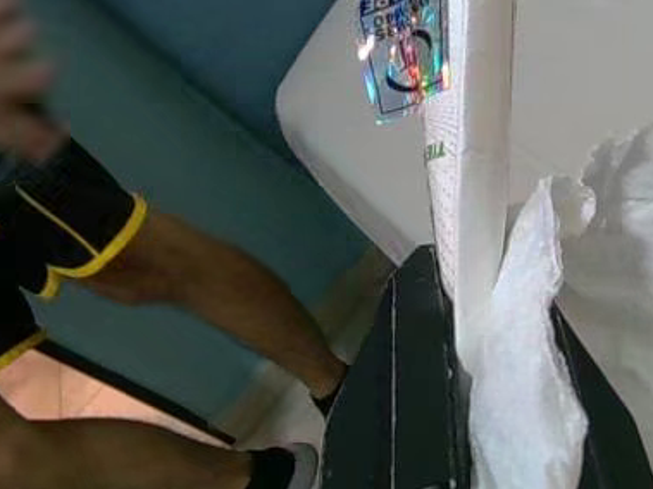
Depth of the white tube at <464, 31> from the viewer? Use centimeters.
~9.1 centimeters.
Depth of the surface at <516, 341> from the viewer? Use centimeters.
~7.5 centimeters.
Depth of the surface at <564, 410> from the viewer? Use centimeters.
~6.8 centimeters.
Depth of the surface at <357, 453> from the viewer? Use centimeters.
~7.2 centimeters.
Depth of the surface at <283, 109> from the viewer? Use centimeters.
~90.4 centimeters.
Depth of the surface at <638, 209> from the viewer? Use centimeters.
~12.4 centimeters.
